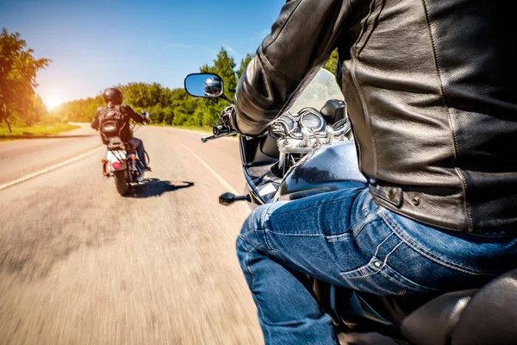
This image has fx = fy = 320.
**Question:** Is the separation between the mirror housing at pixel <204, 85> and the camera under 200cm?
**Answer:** yes

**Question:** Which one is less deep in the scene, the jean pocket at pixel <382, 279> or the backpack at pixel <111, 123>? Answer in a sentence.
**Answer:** When the jean pocket at pixel <382, 279> and the backpack at pixel <111, 123> are compared by distance to the camera, the closer is the jean pocket.

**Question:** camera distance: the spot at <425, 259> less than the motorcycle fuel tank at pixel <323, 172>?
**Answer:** yes

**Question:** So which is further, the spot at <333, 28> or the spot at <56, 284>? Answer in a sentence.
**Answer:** Between the spot at <333, 28> and the spot at <56, 284>, the object deeper in the scene is the spot at <56, 284>.

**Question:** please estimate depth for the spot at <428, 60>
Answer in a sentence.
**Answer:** From where the picture was taken, the spot at <428, 60> is about 59.8cm away.

